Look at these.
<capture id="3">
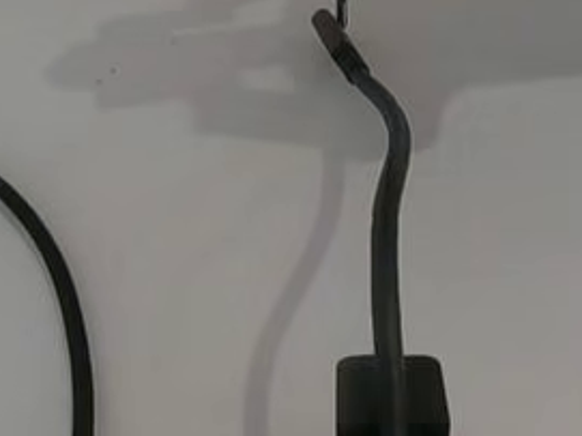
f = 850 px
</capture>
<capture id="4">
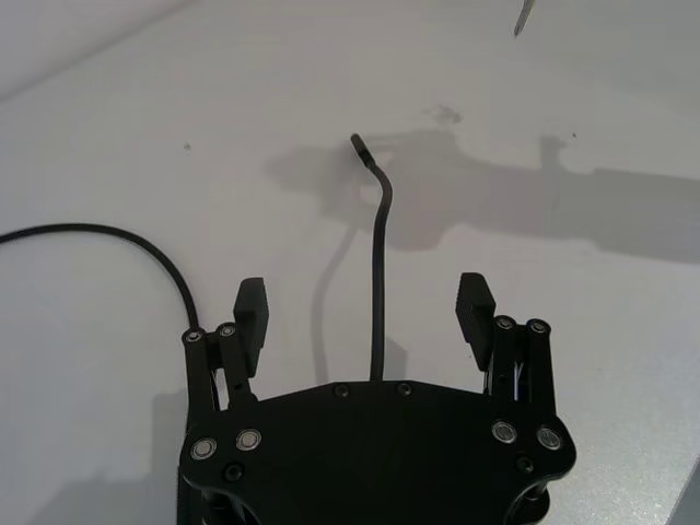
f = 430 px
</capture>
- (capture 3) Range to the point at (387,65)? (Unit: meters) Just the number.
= 0.279
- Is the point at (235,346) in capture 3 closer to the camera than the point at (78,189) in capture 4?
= Yes
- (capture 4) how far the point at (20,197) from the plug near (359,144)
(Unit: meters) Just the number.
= 0.243
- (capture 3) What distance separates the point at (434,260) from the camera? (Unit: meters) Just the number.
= 0.231
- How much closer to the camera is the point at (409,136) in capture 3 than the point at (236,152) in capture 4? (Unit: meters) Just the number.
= 0.075
